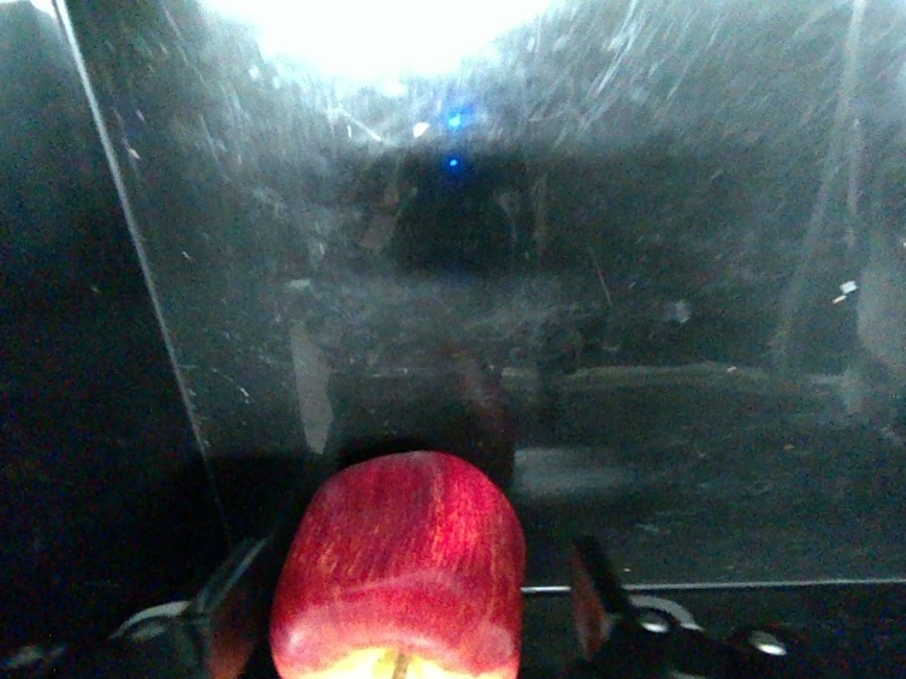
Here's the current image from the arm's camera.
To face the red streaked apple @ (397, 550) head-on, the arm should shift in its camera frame up.
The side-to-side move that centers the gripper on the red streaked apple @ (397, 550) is 0.3 centimetres left.
